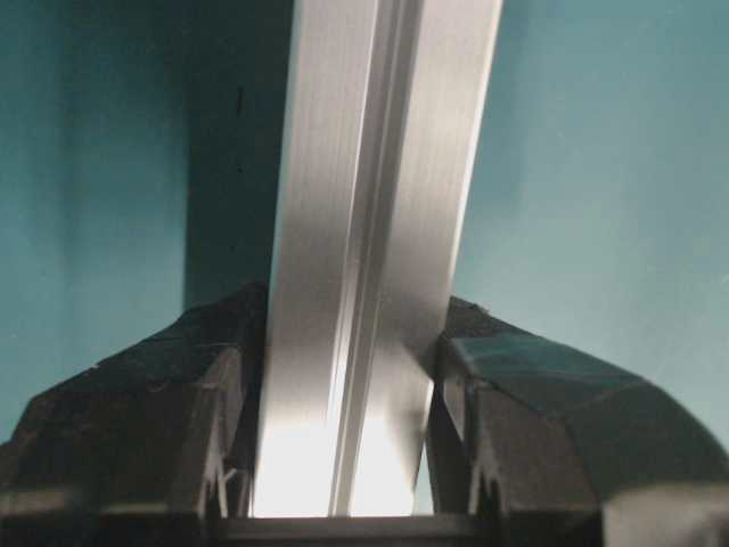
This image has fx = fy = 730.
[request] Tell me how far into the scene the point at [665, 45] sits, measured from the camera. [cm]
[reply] The depth is 15.8 cm.
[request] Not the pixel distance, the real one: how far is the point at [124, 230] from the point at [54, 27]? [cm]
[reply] Around 4.7 cm.
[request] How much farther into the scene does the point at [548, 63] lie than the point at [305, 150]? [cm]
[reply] 4.3 cm more distance.
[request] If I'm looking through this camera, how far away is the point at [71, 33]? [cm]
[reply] Roughly 15.5 cm from the viewpoint.
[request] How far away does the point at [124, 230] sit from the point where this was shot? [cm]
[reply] I'd say 17.0 cm.
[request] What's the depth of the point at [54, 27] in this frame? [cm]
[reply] 15.5 cm from the camera.
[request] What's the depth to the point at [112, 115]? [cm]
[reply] I'd estimate 16.1 cm.
